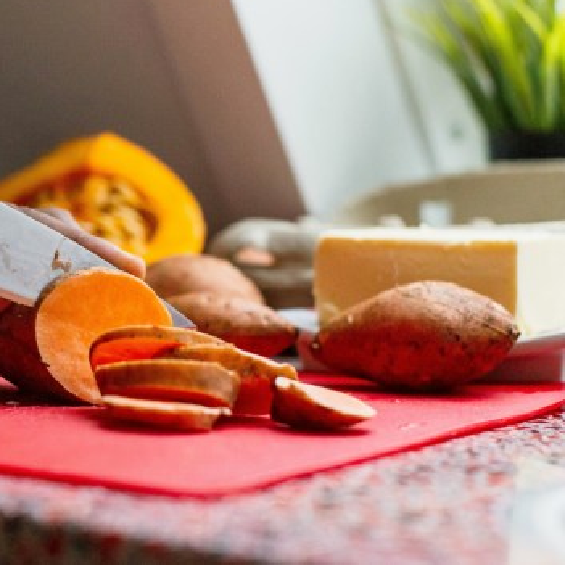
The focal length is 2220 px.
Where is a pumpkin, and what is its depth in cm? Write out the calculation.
Pixel: (113, 195)
Endpoints: (21, 169), (205, 226)
Size in pixels = √((205 - 21)² + (226 - 169)²) = 193 px
Actual size ≈ 11.3 cm
Depth = focal length · actual size / size in pixels = 2220 · 11.3 / 193 = 130.0 cm
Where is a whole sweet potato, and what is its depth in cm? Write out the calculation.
Pixel: (419, 337)
Endpoints: (311, 345), (517, 329)
Size in pixels = √((517 - 311)² + (345 - 329)²) = 207 px
Actual size ≈ 8.8 cm
Depth = focal length · actual size / size in pixels = 2220 · 8.8 / 207 = 94.4 cm
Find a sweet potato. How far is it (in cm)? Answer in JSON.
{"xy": [63, 332], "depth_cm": 90.3}
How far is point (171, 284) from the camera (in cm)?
110.9
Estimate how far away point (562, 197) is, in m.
1.306
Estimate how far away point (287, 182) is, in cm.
138.5
